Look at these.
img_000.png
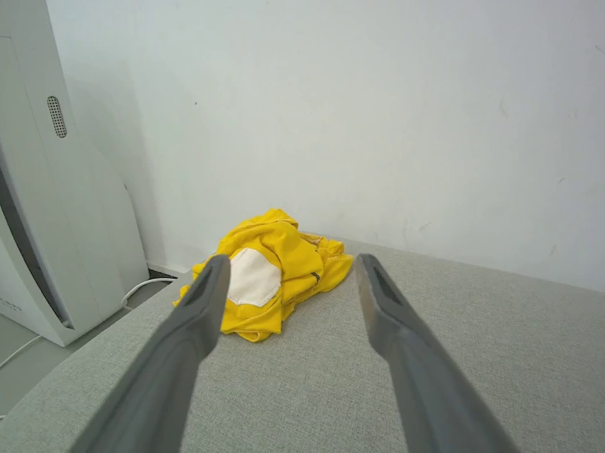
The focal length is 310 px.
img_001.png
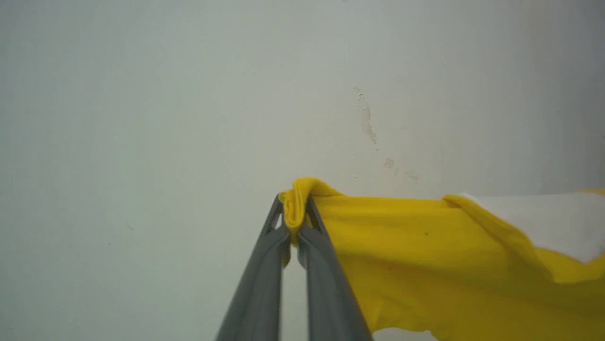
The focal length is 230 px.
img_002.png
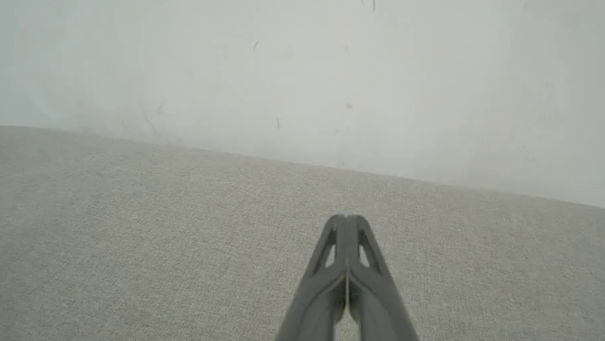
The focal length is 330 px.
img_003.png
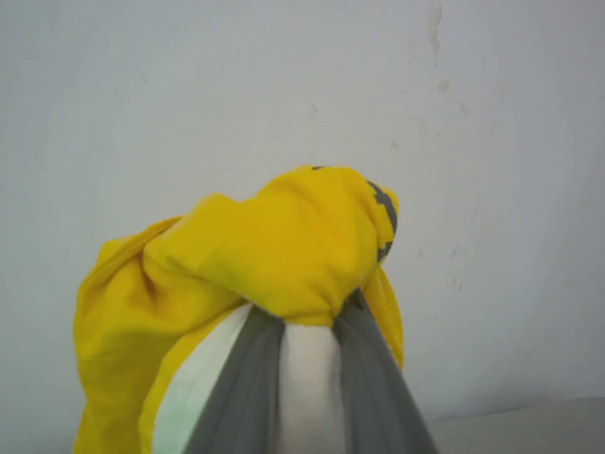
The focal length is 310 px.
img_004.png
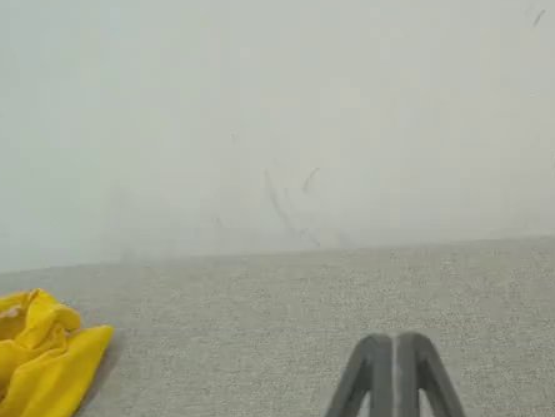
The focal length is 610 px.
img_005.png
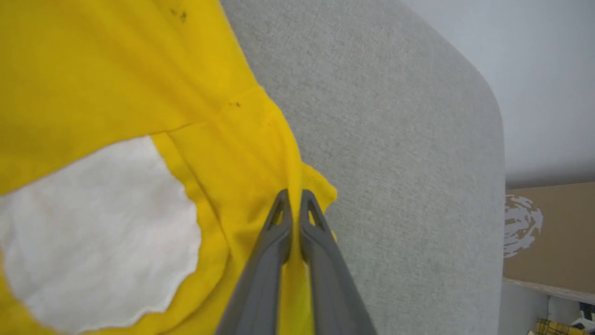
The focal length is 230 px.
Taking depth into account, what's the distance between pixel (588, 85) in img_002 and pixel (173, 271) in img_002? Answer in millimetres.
562 millimetres.

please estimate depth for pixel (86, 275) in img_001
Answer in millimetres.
335 millimetres.

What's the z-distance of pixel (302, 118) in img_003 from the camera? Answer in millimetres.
396 millimetres.

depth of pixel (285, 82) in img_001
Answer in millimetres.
395 millimetres.

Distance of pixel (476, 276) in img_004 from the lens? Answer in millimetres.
377 millimetres.

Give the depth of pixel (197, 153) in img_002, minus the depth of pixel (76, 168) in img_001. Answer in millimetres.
174 millimetres.

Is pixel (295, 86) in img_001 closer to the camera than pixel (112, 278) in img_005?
No.

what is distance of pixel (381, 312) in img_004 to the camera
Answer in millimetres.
353 millimetres.

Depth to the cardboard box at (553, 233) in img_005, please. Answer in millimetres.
484 millimetres.

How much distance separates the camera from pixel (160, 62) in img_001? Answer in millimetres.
353 millimetres.

